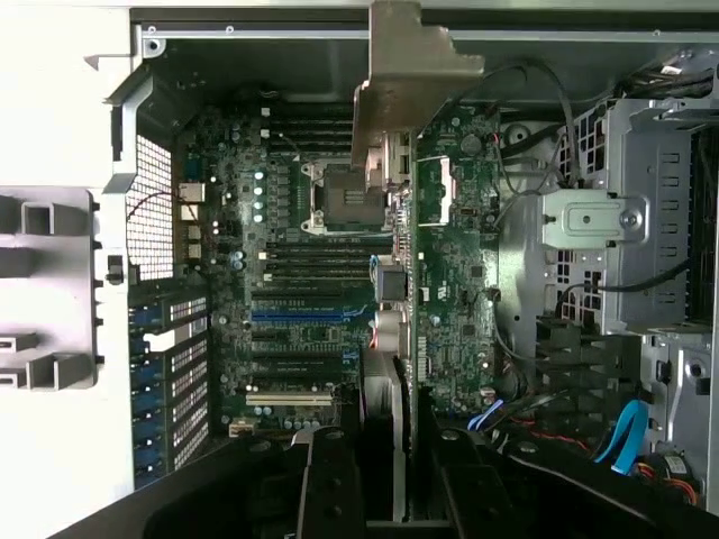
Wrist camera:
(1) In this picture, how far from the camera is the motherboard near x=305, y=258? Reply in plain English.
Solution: Approximately 434mm.
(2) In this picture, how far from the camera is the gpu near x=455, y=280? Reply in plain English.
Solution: Approximately 438mm.
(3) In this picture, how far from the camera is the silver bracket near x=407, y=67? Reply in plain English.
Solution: Approximately 95mm.
